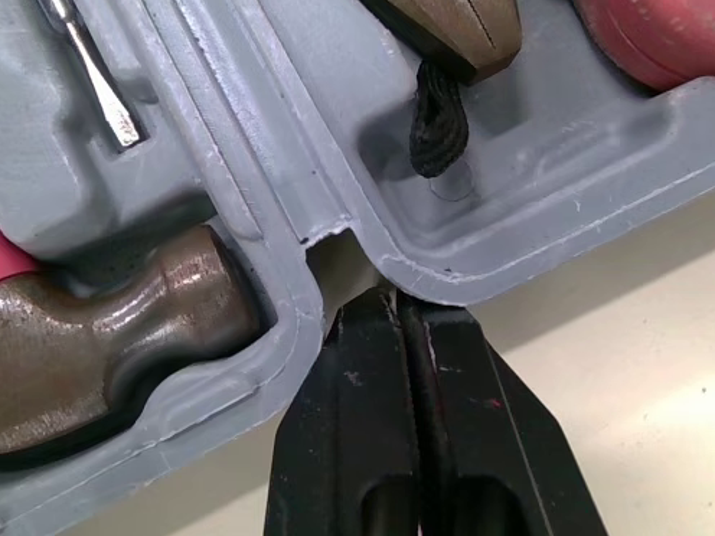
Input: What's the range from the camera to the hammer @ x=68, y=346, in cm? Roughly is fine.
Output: It's about 9 centimeters away.
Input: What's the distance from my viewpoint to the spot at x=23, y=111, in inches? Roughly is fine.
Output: Depth: 4 inches.
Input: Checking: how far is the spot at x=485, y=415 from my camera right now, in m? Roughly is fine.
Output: 0.06 meters, roughly.
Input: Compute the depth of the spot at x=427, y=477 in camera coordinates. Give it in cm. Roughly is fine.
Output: That's 6 centimeters.
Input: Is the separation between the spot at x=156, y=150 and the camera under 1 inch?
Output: no
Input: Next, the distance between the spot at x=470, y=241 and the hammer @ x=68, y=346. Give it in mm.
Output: It's about 66 millimeters.
